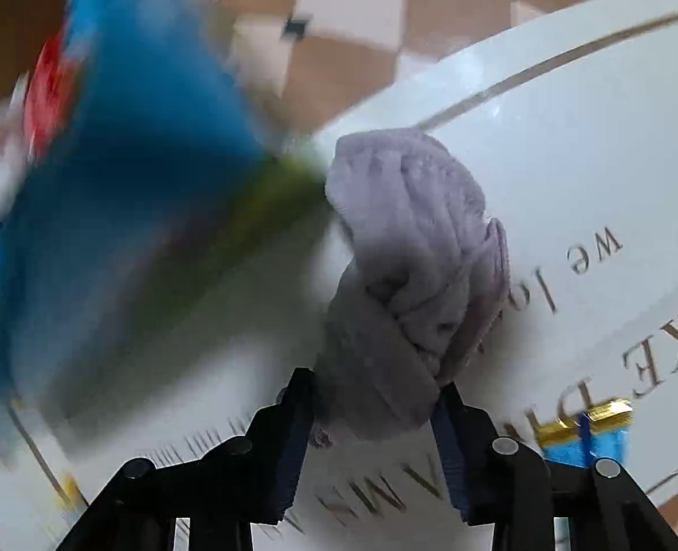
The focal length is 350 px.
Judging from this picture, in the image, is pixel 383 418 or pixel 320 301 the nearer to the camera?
pixel 383 418

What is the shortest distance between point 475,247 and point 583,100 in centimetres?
8.3

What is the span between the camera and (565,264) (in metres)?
0.12

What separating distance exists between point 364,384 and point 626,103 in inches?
6.18

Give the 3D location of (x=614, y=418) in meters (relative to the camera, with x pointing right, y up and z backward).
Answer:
(0.122, -0.064, -0.112)

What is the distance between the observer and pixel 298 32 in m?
0.12

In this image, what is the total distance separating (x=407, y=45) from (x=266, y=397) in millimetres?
159

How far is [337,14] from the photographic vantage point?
119 mm

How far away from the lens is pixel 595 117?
10.3 centimetres

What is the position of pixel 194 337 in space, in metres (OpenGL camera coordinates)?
(-0.068, -0.028, -0.153)

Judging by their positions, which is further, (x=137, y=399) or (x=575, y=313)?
(x=137, y=399)

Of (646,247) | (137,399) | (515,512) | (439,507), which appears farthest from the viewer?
(137,399)

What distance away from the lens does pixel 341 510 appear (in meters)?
0.15

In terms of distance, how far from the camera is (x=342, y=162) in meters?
0.11

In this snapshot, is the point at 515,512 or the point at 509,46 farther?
the point at 509,46

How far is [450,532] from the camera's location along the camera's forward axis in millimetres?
139

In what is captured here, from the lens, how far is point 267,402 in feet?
0.49

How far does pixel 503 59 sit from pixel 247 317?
0.15m

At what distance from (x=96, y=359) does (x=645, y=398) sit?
0.30m

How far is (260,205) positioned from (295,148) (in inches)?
1.04

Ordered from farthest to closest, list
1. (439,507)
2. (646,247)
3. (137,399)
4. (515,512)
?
(137,399) > (439,507) > (646,247) > (515,512)

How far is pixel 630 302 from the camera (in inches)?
4.32

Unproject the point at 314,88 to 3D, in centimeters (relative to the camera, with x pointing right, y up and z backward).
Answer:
(-1.1, 7.5, -12.7)
